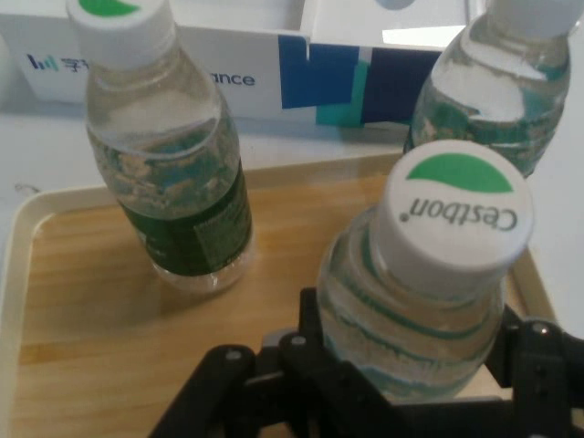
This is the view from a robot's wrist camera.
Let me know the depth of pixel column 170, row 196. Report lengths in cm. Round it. Close to 23 cm.
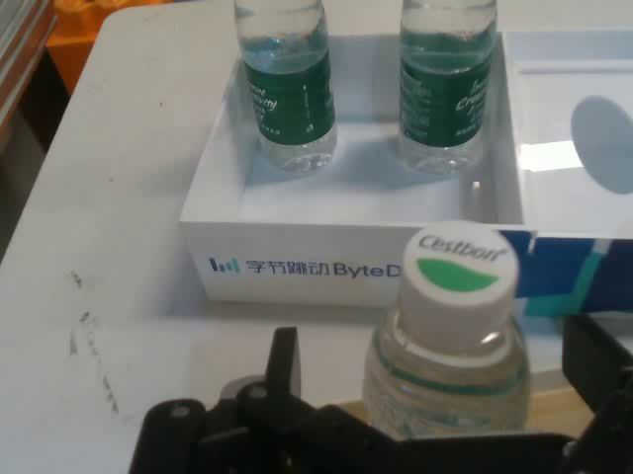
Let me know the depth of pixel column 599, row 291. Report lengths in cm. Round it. Close to 35 cm.
